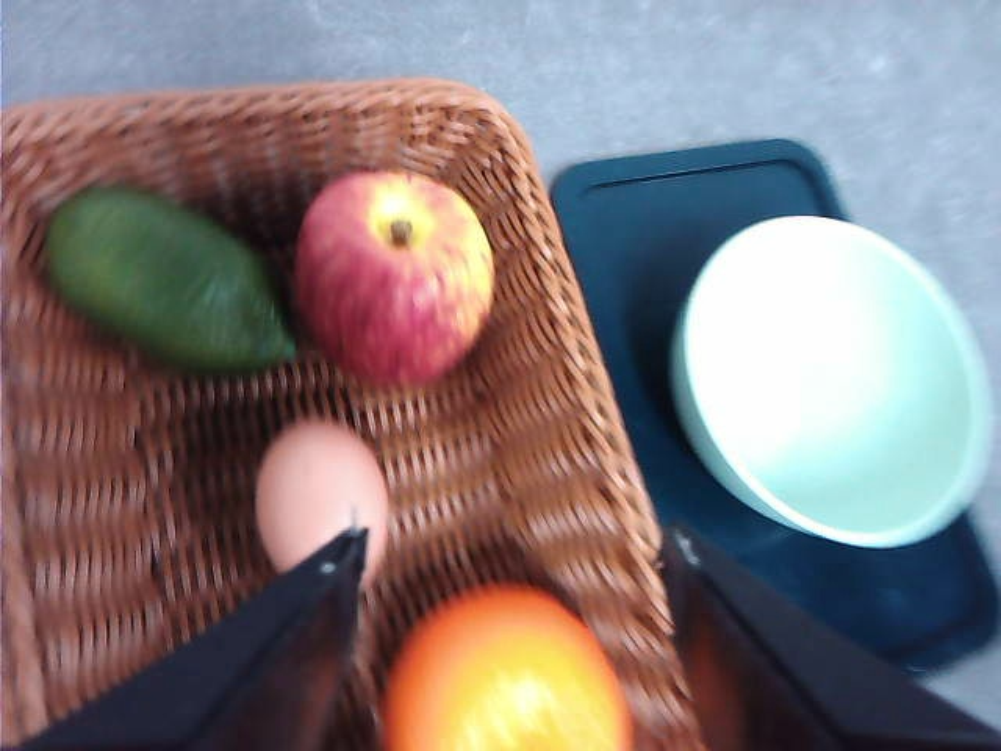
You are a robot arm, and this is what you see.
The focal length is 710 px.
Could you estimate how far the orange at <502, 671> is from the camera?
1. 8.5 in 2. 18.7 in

1. 8.5 in

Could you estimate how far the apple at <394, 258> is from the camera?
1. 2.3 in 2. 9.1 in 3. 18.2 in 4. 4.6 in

2. 9.1 in

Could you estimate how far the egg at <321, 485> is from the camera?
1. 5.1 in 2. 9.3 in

2. 9.3 in

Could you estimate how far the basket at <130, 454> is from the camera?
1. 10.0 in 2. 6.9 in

1. 10.0 in

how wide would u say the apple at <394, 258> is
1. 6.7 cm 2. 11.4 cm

1. 6.7 cm

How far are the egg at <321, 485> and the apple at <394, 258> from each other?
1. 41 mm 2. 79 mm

2. 79 mm

